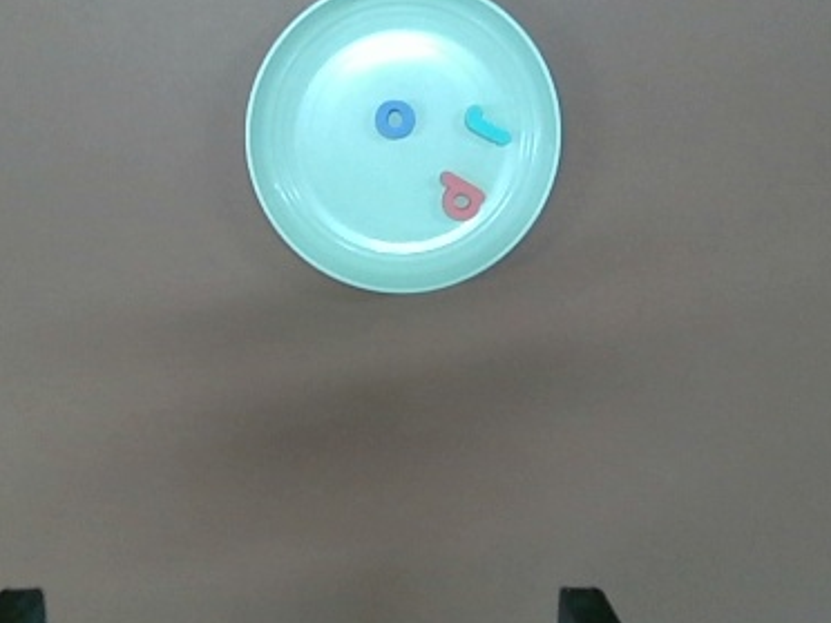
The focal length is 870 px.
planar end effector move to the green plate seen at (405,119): Right by 3.9 centimeters, up by 13.1 centimeters.
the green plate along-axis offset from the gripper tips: 40.9 centimeters.
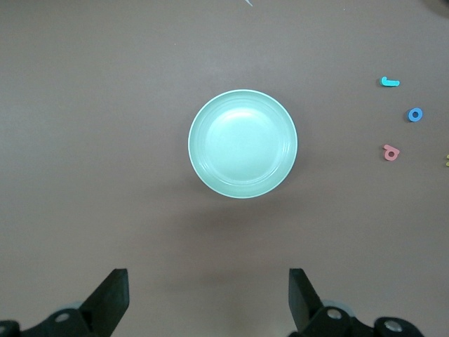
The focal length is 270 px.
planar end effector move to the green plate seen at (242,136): Right by 3.9 centimeters, up by 9.7 centimeters.
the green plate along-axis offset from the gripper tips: 35.6 centimeters.
